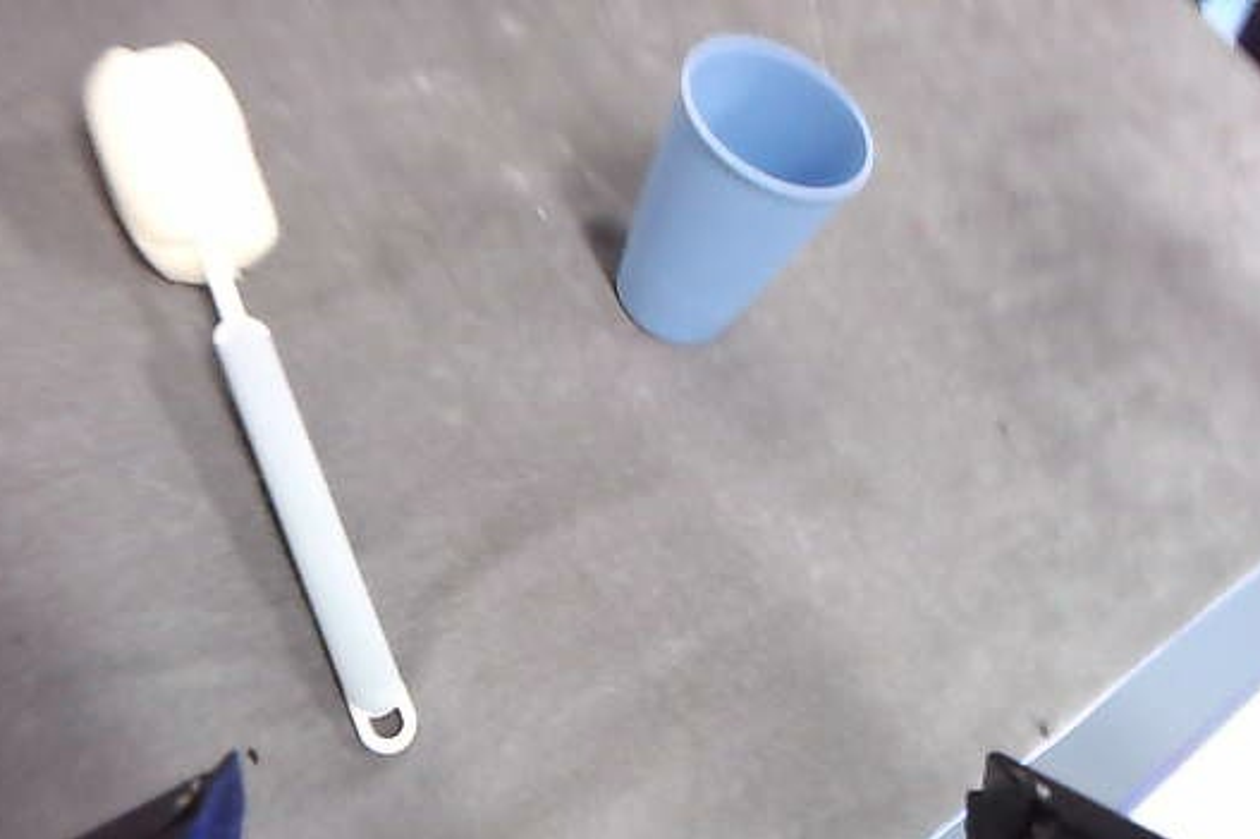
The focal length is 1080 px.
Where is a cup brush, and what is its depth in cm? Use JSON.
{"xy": [283, 469], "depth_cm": 37.4}
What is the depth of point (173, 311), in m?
0.414
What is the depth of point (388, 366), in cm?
43.5
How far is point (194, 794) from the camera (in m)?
0.118
